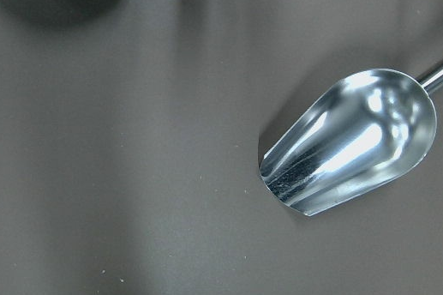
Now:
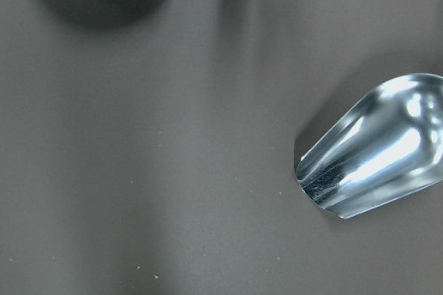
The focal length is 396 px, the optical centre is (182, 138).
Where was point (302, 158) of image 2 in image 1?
[265, 155]
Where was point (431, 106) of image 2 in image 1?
[391, 101]
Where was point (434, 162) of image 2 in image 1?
[395, 157]
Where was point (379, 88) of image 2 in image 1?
[341, 83]
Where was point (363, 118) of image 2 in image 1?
[327, 113]
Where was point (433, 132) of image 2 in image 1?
[394, 127]
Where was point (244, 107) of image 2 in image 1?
[207, 105]
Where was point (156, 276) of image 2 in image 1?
[122, 280]
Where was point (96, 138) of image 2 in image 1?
[55, 140]
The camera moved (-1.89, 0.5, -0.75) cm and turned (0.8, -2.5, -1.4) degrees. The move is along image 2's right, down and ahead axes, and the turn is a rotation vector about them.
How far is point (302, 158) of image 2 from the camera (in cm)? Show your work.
In image 1: (265, 155)
Lens distortion: small
Without the rotation = (265, 155) rotated by (-0.8, 2.5, 1.4) degrees = (283, 163)
Disparity in x = 283 − 302 = -19 px
Pixels from centre = 283 − 182 = 101 px
Depth = (focal length × move right − pixels from centre × move ahead) ÷ disparity = (396 × (-1.89) − 101 × (-0.75)) ÷ (-19) = (-748.44 − (-75.75)) ÷ (-19) = -672.69 ÷ (-19) = 35.4 cm
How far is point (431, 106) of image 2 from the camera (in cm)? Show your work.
In image 1: (391, 101)
Lens distortion: small
Without the rotation = (391, 101) rotated by (-0.8, 2.5, 1.4) degrees = (414, 111)
Disparity in x = 414 − 431 = -17 px
Pixels from centre = 414 − 182 = 232 px
Depth = (focal length × move right − pixels from centre × move ahead) ÷ disparity = (396 × (-1.89) − 232 × (-0.75)) ÷ (-17) = (-748.44 − (-174)) ÷ (-17) = -574.44 ÷ (-17) = 33.8 cm
